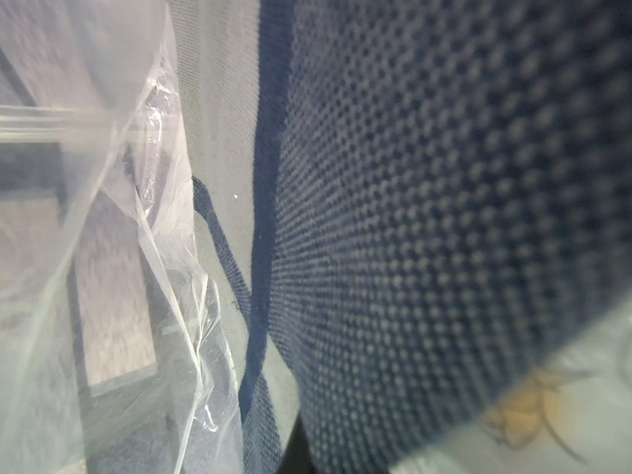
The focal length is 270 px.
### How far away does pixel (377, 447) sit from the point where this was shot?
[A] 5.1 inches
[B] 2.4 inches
[B] 2.4 inches

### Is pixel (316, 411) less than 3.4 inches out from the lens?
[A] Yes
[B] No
[A] Yes

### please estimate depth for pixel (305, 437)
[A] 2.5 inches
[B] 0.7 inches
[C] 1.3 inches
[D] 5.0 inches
[A] 2.5 inches

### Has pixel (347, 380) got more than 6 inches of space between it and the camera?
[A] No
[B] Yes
[A] No

